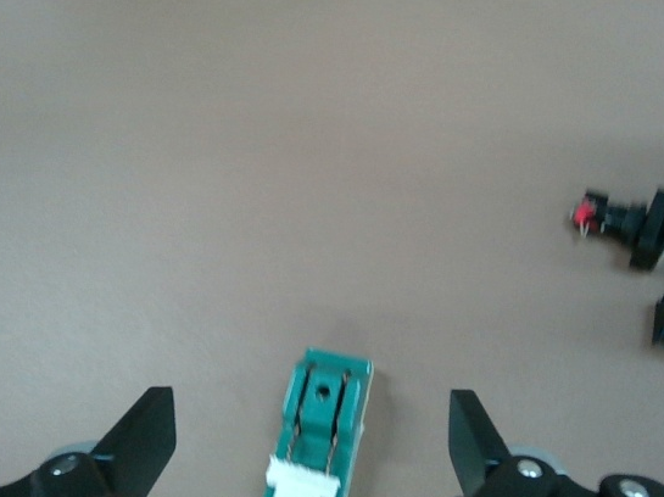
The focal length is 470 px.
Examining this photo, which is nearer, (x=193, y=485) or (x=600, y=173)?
(x=193, y=485)

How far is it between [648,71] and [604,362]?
0.909 feet

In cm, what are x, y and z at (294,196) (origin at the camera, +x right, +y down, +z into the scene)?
(-3.1, -4.3, 39.4)

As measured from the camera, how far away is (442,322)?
13.05 inches

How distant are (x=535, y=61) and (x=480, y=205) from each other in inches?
6.70

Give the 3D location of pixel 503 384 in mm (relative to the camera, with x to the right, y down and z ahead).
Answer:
(113, 89, 308)

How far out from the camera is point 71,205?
1.366 ft

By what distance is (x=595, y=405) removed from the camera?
0.970 feet

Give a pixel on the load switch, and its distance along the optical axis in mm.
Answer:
(319,440), 274 mm

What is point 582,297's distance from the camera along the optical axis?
1.074 ft

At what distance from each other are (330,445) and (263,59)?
372 millimetres

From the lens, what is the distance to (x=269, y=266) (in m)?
0.367

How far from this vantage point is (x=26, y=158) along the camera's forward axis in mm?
448

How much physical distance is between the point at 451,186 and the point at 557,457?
20.5cm

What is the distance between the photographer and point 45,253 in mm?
395

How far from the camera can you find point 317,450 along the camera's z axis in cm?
27.2

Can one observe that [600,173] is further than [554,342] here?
Yes

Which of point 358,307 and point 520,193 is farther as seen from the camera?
point 520,193
